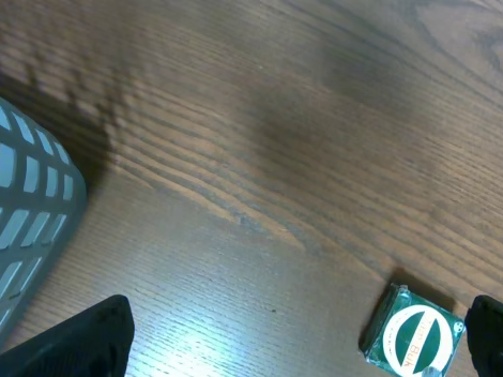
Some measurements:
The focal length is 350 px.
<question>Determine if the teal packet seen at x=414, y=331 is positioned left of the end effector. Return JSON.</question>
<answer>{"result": false}</answer>
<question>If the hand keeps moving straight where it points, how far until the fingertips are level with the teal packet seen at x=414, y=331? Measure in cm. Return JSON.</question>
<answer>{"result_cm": 12.3}</answer>
